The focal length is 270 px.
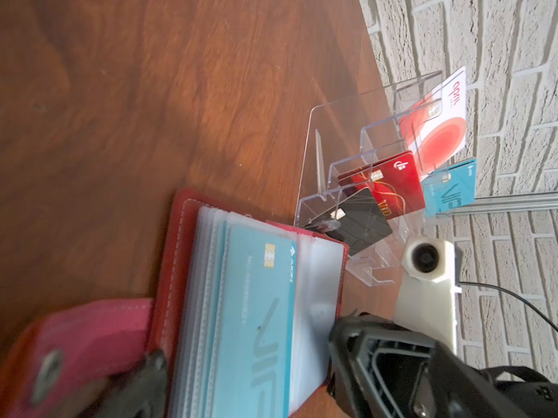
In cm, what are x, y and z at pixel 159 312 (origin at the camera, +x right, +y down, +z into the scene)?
(-4.2, 3.5, 9.9)

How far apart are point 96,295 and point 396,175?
0.186m

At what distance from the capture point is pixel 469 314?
0.681m

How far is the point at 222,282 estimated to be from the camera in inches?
4.13

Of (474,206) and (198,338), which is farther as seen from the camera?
(474,206)

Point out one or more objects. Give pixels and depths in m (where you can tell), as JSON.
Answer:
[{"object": "small red leather-like card holder", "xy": [176, 248], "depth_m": 0.106}, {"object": "teal plastic VIP card", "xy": [255, 322], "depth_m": 0.117}, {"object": "clear acrylic tiered stand", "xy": [318, 141]}]

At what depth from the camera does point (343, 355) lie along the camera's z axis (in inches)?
5.91

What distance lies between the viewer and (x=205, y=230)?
0.107 metres

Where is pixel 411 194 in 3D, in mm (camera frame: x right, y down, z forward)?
(113, -11, 217)

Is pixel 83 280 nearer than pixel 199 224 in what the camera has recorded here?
Yes

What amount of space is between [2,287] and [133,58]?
3.06 inches

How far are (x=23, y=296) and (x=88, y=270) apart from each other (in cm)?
1.5

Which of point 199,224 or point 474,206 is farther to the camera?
point 474,206

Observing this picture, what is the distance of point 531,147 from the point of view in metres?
0.564

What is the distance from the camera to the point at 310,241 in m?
0.160

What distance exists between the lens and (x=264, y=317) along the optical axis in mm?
121

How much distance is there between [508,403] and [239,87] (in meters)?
0.159

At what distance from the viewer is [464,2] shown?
1.212 feet
